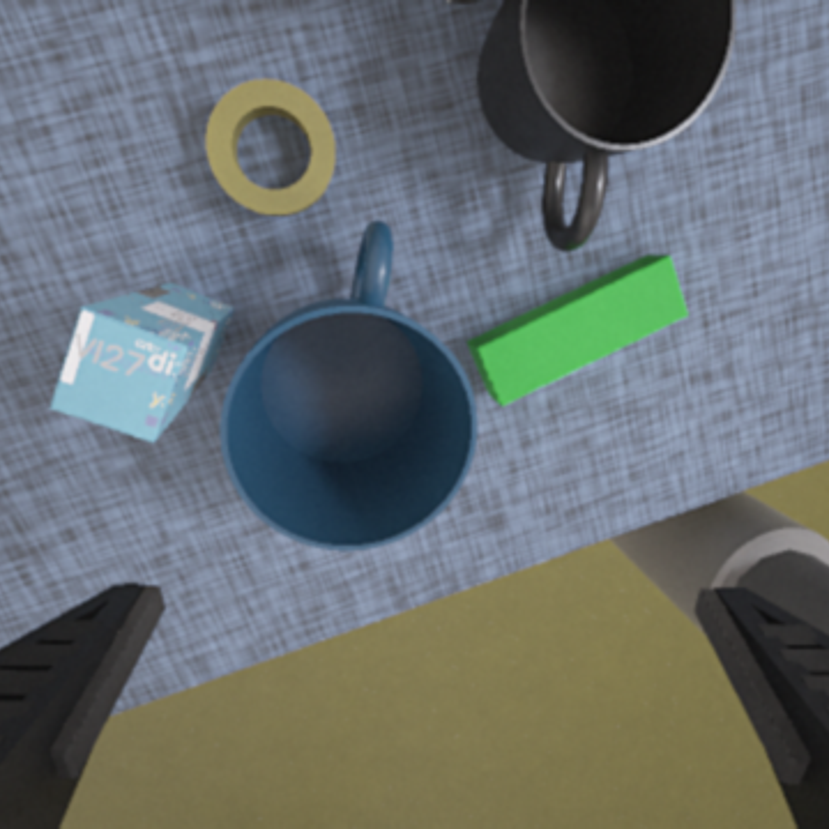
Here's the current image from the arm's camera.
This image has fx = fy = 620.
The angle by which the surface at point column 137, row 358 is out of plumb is 90 deg.
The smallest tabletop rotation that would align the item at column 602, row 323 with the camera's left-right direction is 24 deg.
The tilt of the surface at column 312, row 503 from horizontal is 87 deg.
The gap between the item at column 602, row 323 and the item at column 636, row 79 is 0.029 metres.
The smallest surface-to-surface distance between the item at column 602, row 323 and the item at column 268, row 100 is 0.096 metres.
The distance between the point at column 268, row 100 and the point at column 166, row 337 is 0.125 metres.
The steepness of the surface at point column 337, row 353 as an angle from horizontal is 0 deg.
